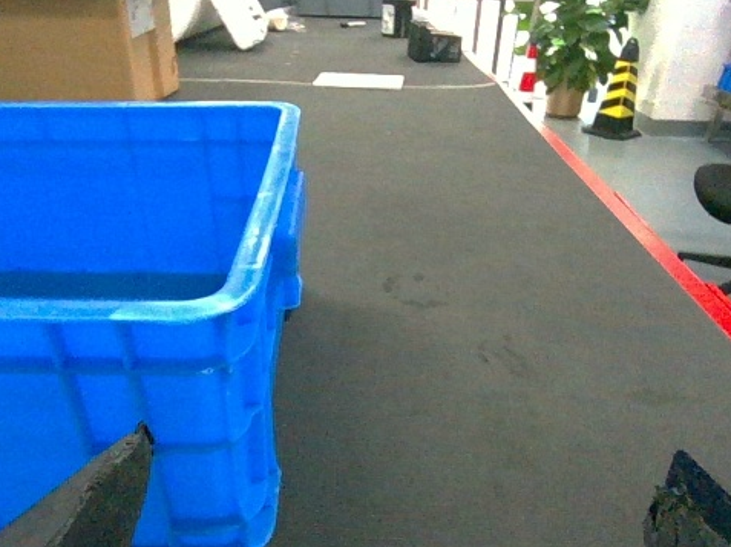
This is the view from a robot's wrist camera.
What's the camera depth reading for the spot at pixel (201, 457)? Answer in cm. About 27.9 cm
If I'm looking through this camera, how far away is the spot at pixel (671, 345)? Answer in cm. About 53.3 cm
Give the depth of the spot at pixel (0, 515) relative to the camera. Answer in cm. About 29.0 cm
